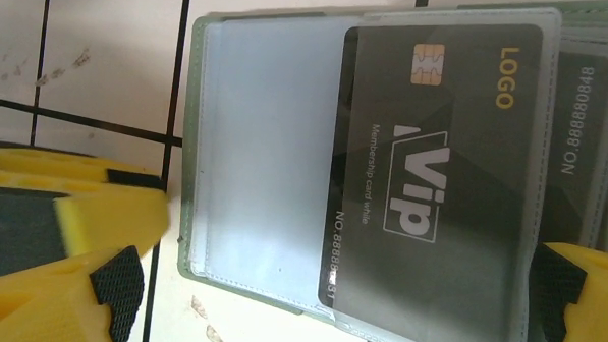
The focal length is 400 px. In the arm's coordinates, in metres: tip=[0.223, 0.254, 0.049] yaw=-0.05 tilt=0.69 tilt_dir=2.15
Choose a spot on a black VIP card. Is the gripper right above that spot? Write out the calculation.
Black VIP card: at (438, 177)
Where the gripper would land: (373, 243)
Error right in the image ≈ 0.019 m
Error up in the image ≈ 0.019 m
Image right, in the arm's axes = (cos(yaw), sin(yaw)) = (cos(-0.05), sin(-0.05)) = (0.999, -0.050)
Image up, in the arm's axes = (-sin(yaw), cos(yaw)) = (0.050, 0.999)
Move = error right × image right + error up × image up = 0.019 × (0.999, -0.050) + 0.019 × (0.050, 0.999) = (0.020, 0.018) m
New position = tip + move = (0.223, 0.254) + (0.020, 0.018) = (0.243, 0.272) m
Length of the move = √(0.020² + 0.018²) = 0.027 m
Lined up (within 0.02 m)? 0.027 ≥ 0.02, so no
